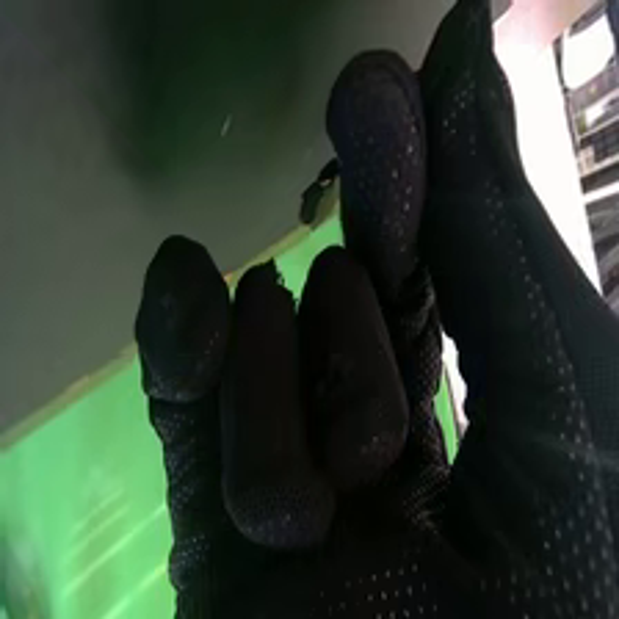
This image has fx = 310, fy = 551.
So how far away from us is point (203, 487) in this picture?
Roughly 0.083 meters.
